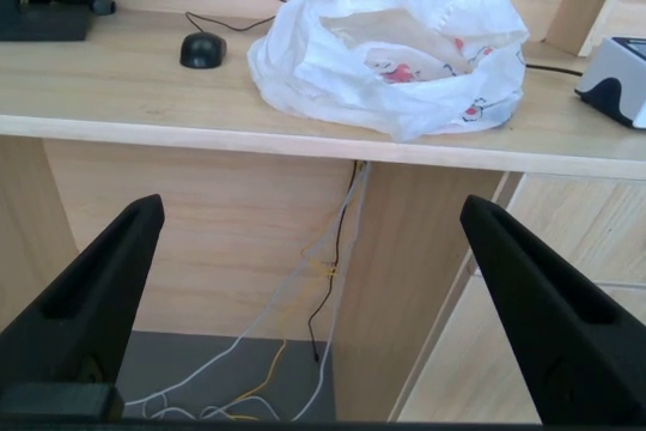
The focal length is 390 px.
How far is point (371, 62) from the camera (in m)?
0.494
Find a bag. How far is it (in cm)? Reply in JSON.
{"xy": [402, 67], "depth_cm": 49.0}
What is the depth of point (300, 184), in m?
0.902
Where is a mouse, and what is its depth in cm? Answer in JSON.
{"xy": [203, 48], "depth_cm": 46.5}
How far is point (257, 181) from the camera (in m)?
0.902
